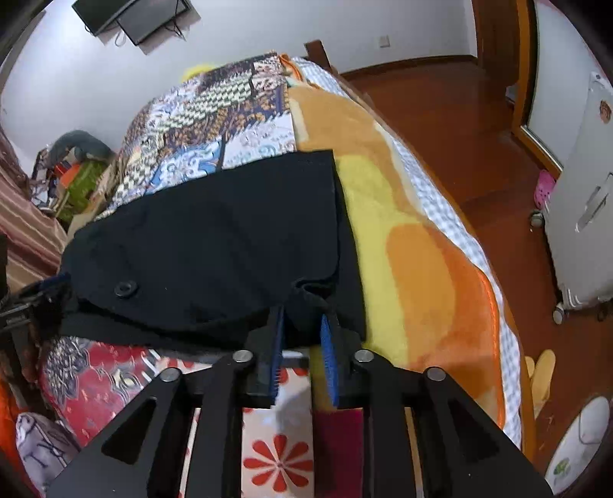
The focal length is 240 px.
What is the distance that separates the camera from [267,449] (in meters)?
0.10

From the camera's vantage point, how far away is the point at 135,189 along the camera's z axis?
1.067 ft

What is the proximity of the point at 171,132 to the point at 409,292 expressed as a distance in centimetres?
48.3

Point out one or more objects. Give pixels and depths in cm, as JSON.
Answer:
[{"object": "orange blanket", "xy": [414, 238], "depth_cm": 15.4}, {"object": "button", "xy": [127, 287], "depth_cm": 15.7}]

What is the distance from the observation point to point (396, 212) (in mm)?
180

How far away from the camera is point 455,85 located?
952mm

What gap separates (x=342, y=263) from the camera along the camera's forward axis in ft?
0.48

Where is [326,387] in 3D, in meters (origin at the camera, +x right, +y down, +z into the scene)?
(0.016, 0.076, 0.119)

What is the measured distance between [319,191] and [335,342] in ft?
0.41

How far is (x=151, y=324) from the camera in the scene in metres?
0.13

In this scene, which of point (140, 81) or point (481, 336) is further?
point (140, 81)

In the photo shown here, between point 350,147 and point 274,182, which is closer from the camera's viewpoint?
point 274,182

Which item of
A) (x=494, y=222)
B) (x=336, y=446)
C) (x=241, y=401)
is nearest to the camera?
(x=241, y=401)

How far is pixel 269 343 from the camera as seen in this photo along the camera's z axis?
84 millimetres

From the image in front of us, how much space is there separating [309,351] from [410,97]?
1.45m

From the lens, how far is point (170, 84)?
1.06 meters

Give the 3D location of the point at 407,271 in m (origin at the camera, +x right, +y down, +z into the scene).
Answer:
(0.069, 0.011, 0.140)

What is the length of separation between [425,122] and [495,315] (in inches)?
45.02
